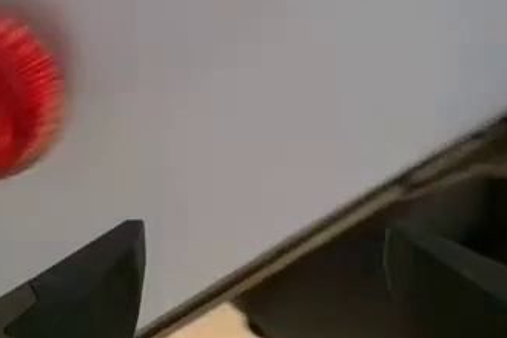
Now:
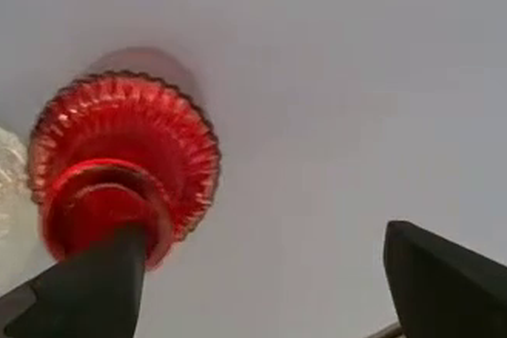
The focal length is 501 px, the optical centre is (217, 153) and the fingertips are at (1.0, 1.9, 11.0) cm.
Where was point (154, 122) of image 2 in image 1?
[0, 52]
